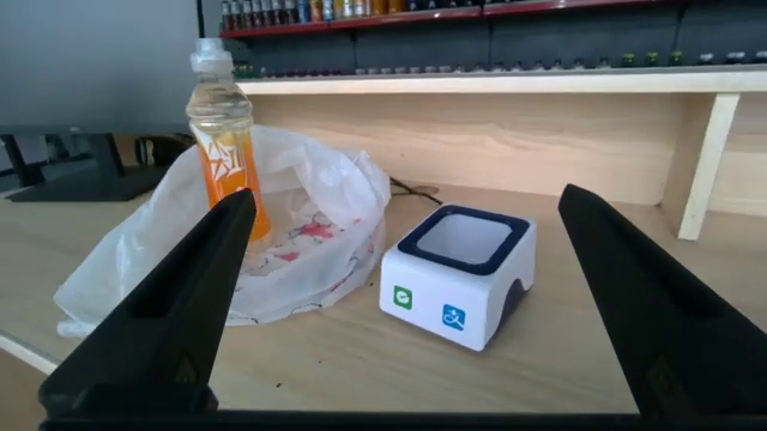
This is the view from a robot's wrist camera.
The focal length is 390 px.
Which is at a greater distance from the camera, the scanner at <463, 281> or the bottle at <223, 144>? The bottle sits farther back.
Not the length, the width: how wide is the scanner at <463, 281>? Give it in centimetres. Just about 11.2 centimetres.
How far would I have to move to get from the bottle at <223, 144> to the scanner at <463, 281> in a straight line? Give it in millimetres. 289 millimetres
